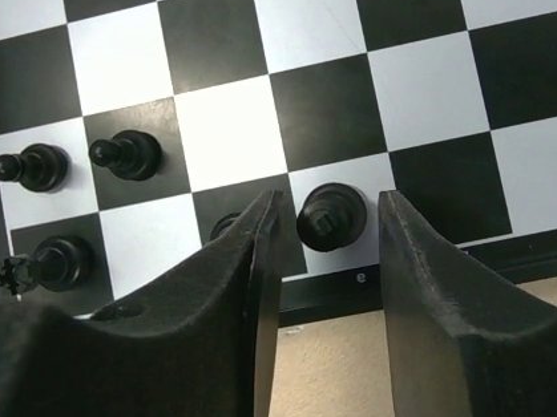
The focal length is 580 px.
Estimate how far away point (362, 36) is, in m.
0.180
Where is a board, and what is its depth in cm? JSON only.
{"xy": [488, 13], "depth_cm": 17.7}
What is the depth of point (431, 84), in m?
0.177
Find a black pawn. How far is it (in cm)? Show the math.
Position in the image: (128, 153)
Opposite edges: (125, 130), (125, 178)
Size in the image = 178 - 130 = 48 px
Physical size ≈ 1.5 cm
Distance from the camera = focal length · physical size / size in the image = 580 · 1.5 / 48 = 18.1 cm
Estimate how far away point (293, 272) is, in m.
0.178
